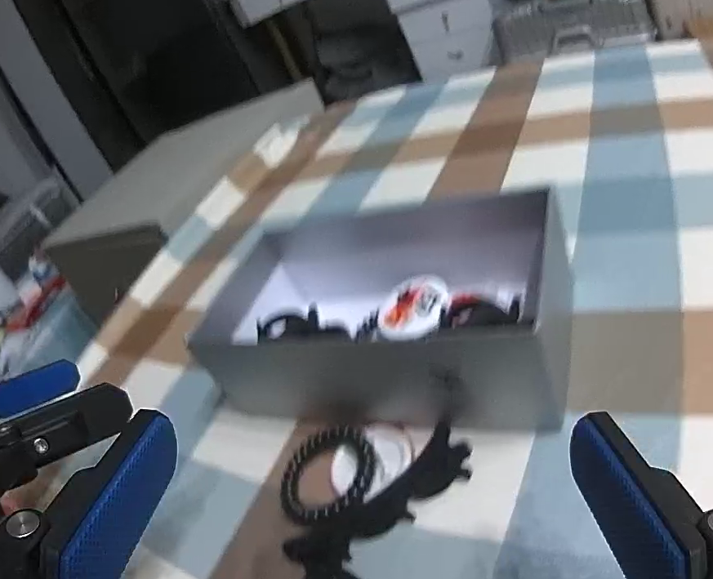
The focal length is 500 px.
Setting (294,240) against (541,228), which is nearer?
(541,228)

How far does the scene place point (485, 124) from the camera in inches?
18.00

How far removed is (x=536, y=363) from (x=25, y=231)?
1803mm

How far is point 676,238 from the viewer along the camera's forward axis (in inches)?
9.57

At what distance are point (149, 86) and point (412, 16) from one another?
134.3cm

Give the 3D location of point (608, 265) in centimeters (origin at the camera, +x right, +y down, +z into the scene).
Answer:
(13.9, -1.2, 25.3)

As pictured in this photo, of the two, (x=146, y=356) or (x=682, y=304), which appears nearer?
(x=682, y=304)

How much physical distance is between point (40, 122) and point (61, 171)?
1.211ft

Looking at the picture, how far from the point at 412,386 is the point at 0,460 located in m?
0.159

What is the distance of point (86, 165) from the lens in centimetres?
277.8

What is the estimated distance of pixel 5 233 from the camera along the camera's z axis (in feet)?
4.681

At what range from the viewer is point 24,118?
2.606 meters

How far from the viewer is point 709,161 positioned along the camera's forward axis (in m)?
0.274

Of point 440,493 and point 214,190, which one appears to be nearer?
point 440,493

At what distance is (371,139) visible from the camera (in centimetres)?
54.7

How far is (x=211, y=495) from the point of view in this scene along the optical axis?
0.250 metres

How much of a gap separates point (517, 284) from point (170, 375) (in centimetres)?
25.4

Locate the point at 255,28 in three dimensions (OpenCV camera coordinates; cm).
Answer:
(-44.5, -111.7, 192.8)

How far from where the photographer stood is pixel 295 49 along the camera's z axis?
2.011m

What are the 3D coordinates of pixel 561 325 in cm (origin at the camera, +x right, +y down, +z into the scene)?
(8.7, 1.6, 20.2)

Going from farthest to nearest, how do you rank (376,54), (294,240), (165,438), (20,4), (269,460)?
(20,4)
(376,54)
(294,240)
(269,460)
(165,438)

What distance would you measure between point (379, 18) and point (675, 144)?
6.551 feet

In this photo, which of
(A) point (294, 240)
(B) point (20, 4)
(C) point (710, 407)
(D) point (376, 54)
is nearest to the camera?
(C) point (710, 407)
